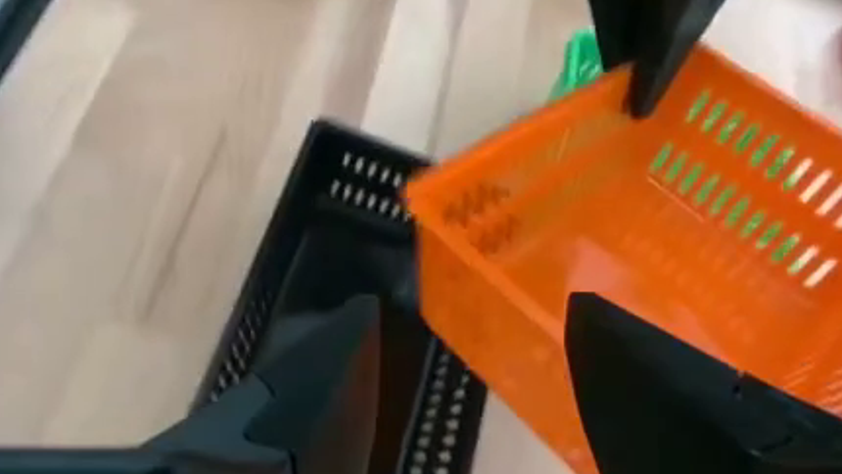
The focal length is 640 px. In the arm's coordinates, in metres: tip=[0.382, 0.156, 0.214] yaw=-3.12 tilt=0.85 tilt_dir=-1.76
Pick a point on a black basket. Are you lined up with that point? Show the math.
Black basket: at (335, 253)
Spot straight below the gripper: (321, 452)
Gap right in the image ≈ 0.000 m
Gap up in the image ≈ 0.096 m
Image right, in the arm's axes = (cos(yaw), sin(yaw)) = (cos(-3.12), sin(-3.12)) = (-1.000, -0.022)
Image up, in the arm's axes = (-sin(yaw), cos(yaw)) = (0.022, -1.000)
Move = gap right × image right + gap up × image up = 0.000 × (-1.000, -0.022) + 0.096 × (0.022, -1.000) = (0.002, -0.096) m
Target = tip + move = (0.382, 0.156) + (0.002, -0.096) = (0.384, 0.060) m
Length of the move = √(0.002² + (-0.096)²) = 0.096 m
Lined up (within 0.02 m)? 0.096 ≥ 0.02, so no
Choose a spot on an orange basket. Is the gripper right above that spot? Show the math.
Orange basket: at (709, 212)
Spot straight below the gripper: (321, 452)
Gap right in the image ≈ 0.132 m
Gap up in the image ≈ 0.079 m
Image right, in the arm's axes = (cos(yaw), sin(yaw)) = (cos(-3.12), sin(-3.12)) = (-1.000, -0.022)
Image up, in the arm's axes = (-sin(yaw), cos(yaw)) = (0.022, -1.000)
Move = gap right × image right + gap up × image up = 0.132 × (-1.000, -0.022) + 0.079 × (0.022, -1.000) = (-0.130, -0.082) m
Target = tip + move = (0.382, 0.156) + (-0.130, -0.082) = (0.252, 0.074) m
Length of the move = √((-0.130)² + (-0.082)²) = 0.154 m
Lined up (within 0.02 m)? 0.154 ≥ 0.02, so no
